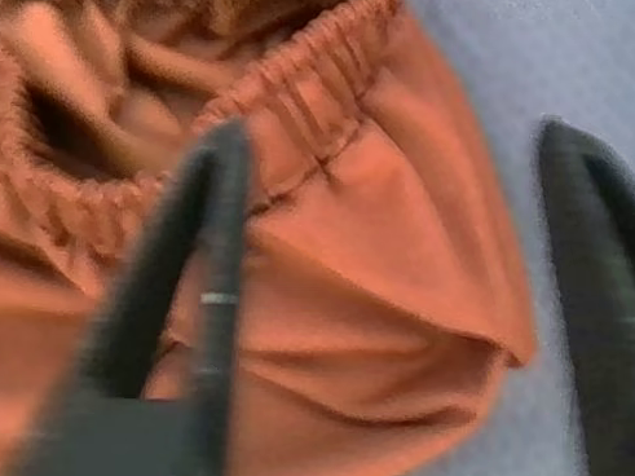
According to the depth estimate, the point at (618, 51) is 31 cm from the camera.
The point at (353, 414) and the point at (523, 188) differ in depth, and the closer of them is the point at (353, 414).
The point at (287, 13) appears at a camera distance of 29 cm.
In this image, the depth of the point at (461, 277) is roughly 24 cm.
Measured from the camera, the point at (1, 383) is 26 cm away.
